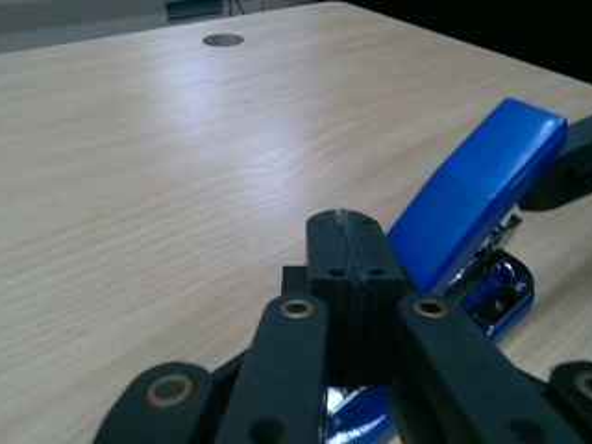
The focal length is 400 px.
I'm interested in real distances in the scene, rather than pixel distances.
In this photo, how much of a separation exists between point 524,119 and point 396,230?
5.7 cm

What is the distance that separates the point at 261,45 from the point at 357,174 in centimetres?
27.4

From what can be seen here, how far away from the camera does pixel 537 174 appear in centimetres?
13.1

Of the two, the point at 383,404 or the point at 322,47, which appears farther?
the point at 322,47

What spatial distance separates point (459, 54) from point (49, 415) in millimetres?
489

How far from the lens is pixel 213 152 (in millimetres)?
291

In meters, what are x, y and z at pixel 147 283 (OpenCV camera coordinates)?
(-0.074, 0.031, 0.199)

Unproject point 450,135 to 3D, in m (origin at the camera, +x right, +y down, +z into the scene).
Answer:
(0.121, -0.068, 0.314)

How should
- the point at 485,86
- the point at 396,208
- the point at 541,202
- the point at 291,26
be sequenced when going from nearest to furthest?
the point at 541,202 < the point at 396,208 < the point at 485,86 < the point at 291,26

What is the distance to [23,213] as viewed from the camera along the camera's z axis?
23.6 cm

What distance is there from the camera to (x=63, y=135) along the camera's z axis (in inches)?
11.96

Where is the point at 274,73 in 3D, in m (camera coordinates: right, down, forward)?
(-0.022, -0.150, 0.405)

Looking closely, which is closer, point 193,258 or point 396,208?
point 193,258

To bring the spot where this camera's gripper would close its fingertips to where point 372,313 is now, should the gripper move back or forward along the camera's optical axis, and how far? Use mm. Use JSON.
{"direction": "back", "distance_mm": 47}

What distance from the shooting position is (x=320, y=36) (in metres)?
0.495

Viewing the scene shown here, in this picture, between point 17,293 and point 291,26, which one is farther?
point 291,26

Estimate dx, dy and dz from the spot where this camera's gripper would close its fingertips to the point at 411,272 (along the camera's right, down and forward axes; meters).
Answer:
(0.026, 0.008, 0.010)

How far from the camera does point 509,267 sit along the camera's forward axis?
0.186 meters

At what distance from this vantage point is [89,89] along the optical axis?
366mm

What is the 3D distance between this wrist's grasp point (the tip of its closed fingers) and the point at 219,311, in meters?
0.093

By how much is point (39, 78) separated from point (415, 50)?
1.304ft

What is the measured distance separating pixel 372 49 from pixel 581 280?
35.1cm

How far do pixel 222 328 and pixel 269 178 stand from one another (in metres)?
0.118

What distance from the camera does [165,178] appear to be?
26.6 centimetres

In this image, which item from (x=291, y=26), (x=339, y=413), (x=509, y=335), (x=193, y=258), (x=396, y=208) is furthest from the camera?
(x=291, y=26)

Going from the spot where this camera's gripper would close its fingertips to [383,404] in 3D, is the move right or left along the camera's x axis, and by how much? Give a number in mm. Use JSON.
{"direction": "right", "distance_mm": 21}

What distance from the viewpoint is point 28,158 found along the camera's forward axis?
0.281 meters
